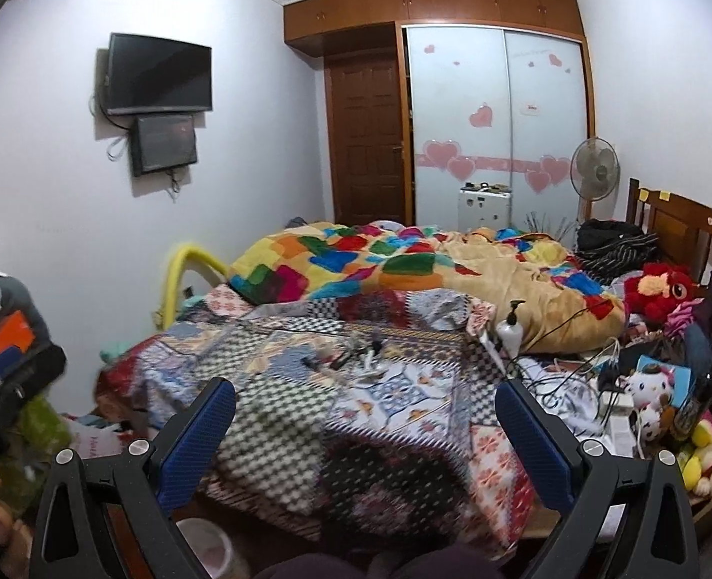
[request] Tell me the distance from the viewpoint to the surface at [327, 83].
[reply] The depth is 2.69 meters.
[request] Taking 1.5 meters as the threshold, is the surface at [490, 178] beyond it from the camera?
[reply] Yes
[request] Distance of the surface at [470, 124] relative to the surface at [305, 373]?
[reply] About 2.20 meters, straight-line.
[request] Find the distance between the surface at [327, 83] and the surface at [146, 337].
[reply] My estimate is 2.86 meters.
